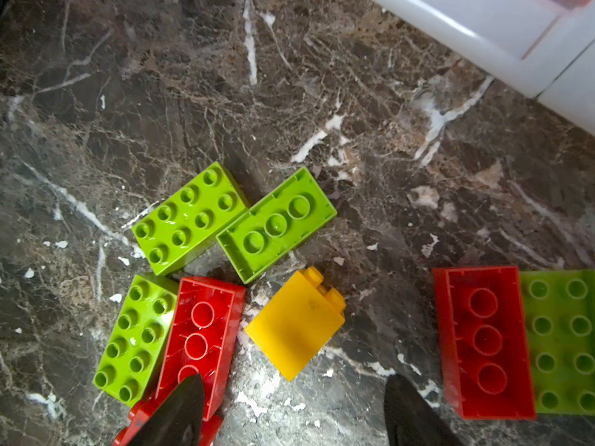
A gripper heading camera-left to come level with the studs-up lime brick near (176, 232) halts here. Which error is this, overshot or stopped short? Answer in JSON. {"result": "stopped short"}
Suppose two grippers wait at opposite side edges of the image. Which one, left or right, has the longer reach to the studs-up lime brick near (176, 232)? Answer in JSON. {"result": "right"}
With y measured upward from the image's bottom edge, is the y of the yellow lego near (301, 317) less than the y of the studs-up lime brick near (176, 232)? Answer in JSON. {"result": "yes"}
